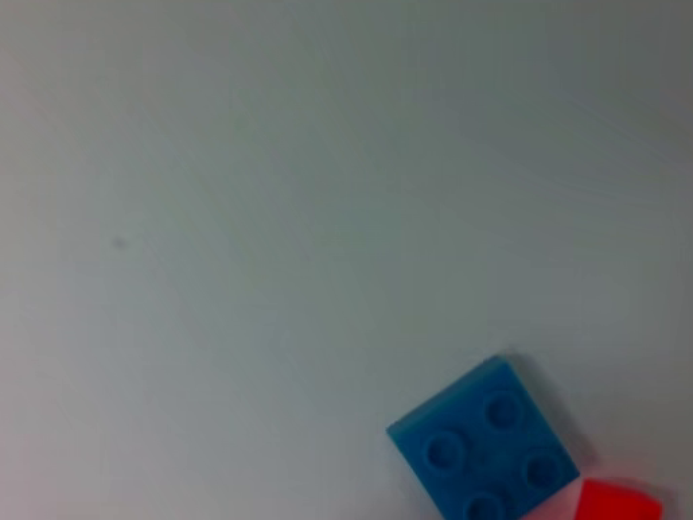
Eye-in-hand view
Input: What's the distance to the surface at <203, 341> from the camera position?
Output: roughly 182 millimeters
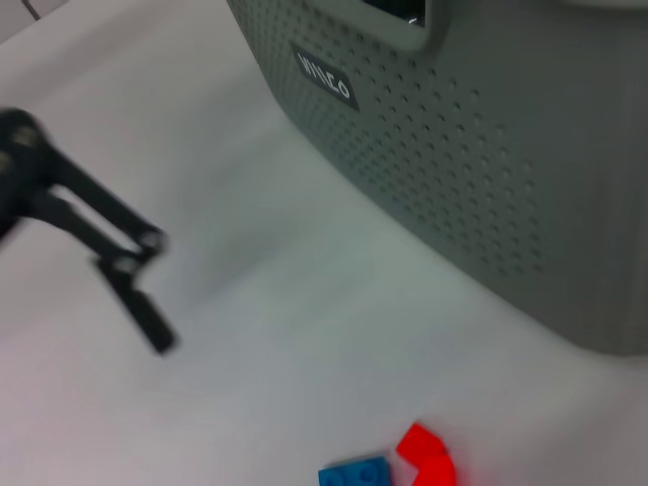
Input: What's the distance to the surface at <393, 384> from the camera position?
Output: roughly 300 millimeters
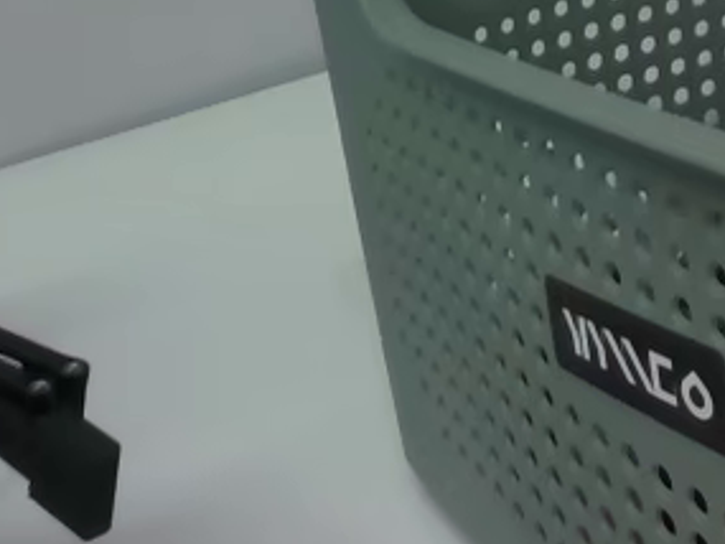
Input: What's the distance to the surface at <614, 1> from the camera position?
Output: roughly 488 millimeters
